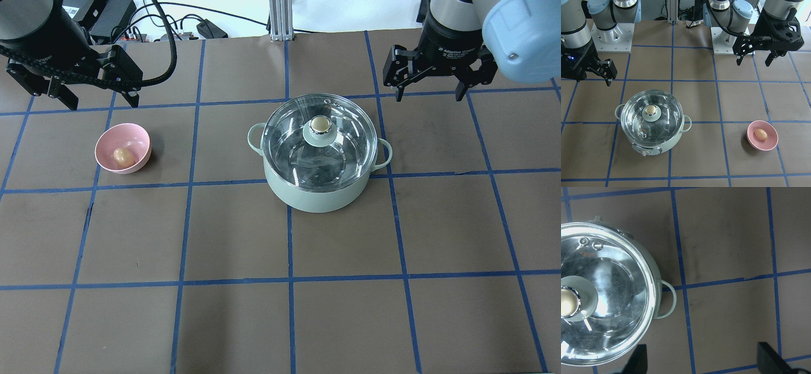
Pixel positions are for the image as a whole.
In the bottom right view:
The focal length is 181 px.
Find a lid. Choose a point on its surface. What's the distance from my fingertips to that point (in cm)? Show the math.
Where the fingertips would meet: pixel (700, 346), depth ≈ 16.0 cm
Lid: pixel (620, 284), depth ≈ 35.2 cm
Ahead = object depth − fingertip depth = 35.2 − 16.0 = 19.2 cm
Right of the fingertips ≈ -14.4 cm
Down from the fingertips ≈ -5.0 cm
Straight-line distance = √(ahead² + right² + down²) = √(19.2² + (-14.4)² + (-5.0)²) = 24.5 cm
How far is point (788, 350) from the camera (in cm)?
48.5
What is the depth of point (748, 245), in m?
0.451
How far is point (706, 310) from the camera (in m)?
0.456
